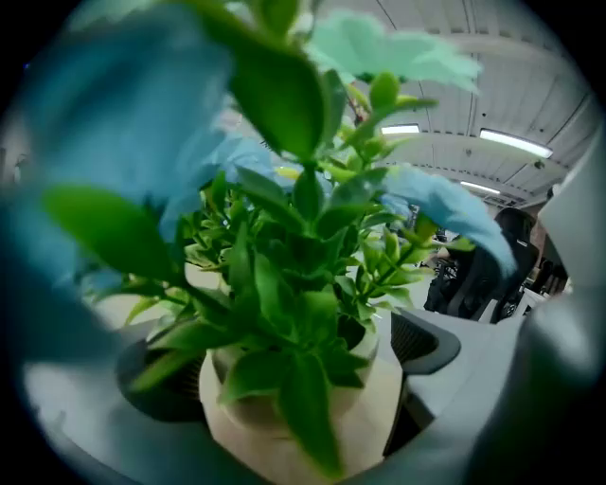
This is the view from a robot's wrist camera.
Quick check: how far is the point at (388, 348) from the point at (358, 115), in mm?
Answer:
3479 millimetres.
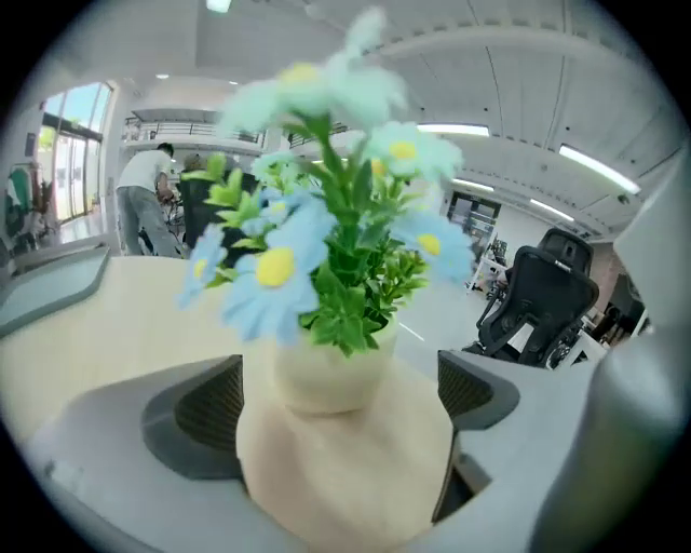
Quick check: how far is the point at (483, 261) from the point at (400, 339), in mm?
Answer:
2488 millimetres.
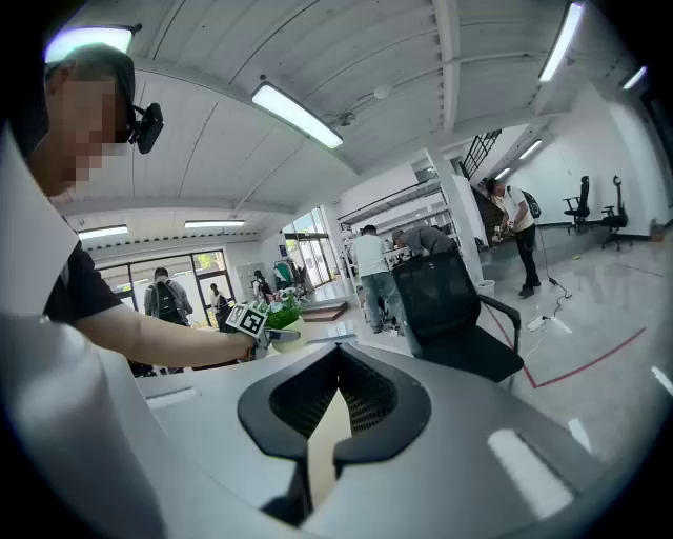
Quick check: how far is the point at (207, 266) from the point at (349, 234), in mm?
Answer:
3928 millimetres.
